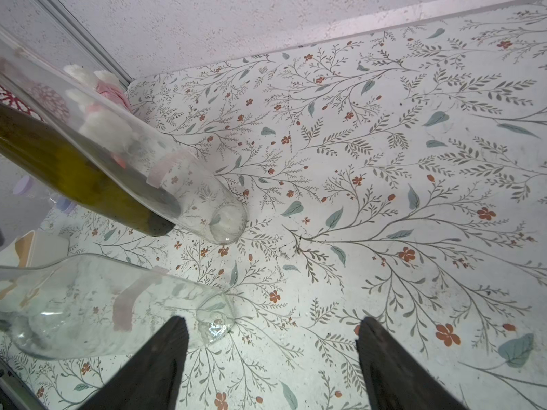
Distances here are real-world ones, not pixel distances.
The distance separating the spot at 51,238 and the spot at 434,193 is roughly 27.6 in.
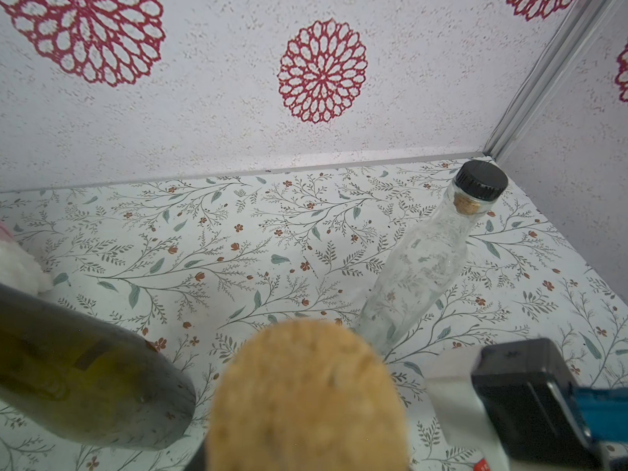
The distance separating the spot at 34,273 and the spot at 490,256 is roughly 28.3 in.
